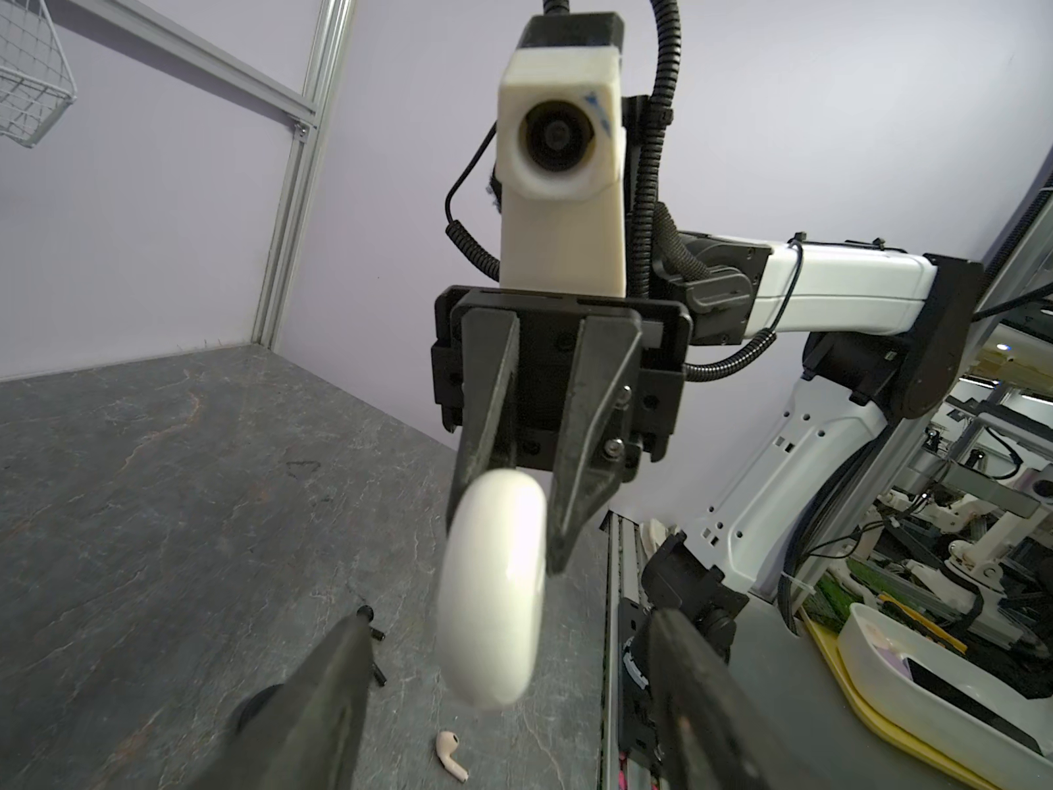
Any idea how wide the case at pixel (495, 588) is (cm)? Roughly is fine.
roughly 2 centimetres

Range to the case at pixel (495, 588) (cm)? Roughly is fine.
roughly 9 centimetres

